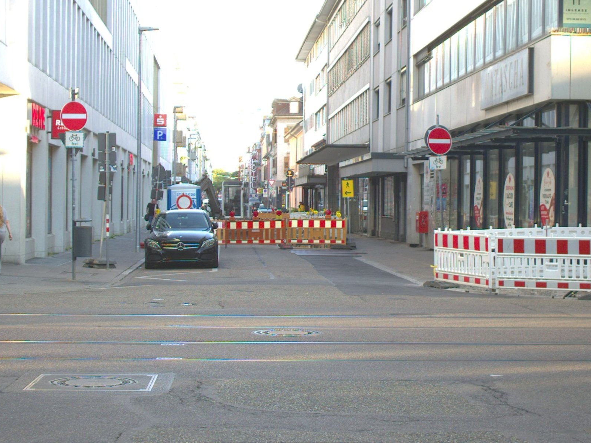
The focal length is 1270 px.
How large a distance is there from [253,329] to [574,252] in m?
7.91

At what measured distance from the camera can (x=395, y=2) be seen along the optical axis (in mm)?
53413

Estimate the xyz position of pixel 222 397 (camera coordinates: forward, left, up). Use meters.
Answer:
(10.25, 0.59, -1.41)

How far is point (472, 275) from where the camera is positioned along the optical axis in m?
23.7

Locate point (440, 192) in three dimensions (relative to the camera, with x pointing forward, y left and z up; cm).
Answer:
(4108, -471, 92)

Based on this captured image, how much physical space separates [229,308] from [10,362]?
7.30 meters

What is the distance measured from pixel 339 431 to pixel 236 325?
763 centimetres

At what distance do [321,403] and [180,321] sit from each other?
288 inches

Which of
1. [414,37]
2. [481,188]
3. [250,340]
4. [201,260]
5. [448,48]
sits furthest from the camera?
[414,37]

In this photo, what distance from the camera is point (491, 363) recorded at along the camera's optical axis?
12.8 m

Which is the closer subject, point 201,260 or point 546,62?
point 546,62

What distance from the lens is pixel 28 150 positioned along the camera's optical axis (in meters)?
28.7

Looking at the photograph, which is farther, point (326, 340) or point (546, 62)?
point (546, 62)

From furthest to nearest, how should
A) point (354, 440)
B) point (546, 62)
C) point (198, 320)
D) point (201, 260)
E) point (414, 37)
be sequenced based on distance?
point (414, 37)
point (201, 260)
point (546, 62)
point (198, 320)
point (354, 440)

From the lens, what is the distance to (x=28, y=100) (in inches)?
1128

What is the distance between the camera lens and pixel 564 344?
1456 centimetres

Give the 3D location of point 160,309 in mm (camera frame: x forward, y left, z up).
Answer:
(19348, 2055, -1335)

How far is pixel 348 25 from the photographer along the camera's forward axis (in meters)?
77.5

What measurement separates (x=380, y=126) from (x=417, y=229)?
1416cm

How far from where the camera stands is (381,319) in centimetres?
1767

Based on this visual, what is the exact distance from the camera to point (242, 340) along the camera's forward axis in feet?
47.7

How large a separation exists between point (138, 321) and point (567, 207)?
41.8 feet

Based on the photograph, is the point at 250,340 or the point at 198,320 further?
the point at 198,320
